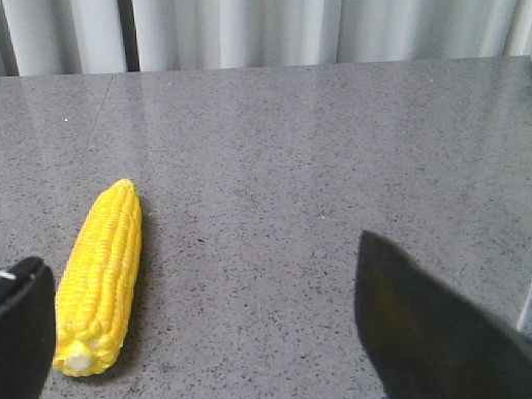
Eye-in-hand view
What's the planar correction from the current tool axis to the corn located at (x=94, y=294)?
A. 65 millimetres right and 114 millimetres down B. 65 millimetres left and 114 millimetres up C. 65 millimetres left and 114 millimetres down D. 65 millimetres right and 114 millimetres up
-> C
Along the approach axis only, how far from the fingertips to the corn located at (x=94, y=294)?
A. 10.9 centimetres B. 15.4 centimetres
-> B
